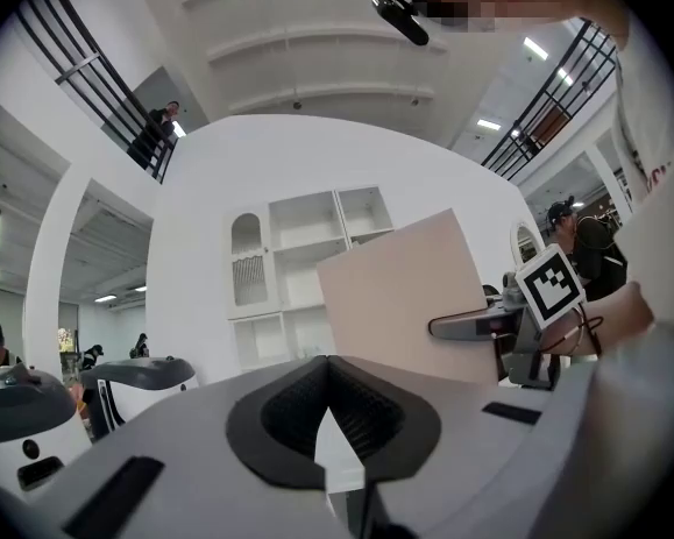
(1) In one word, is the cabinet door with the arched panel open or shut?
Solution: Shut
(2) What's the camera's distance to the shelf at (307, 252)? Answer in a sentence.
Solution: From the lens, the shelf at (307, 252) is about 982 mm away.
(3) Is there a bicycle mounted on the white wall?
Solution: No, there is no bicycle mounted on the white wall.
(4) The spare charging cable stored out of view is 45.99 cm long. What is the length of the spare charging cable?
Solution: The spare charging cable is 45.99 cm long.
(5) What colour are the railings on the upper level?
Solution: Black
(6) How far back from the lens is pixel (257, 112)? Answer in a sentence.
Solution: The photo places pixel (257, 112) at a depth of 2831 mm.
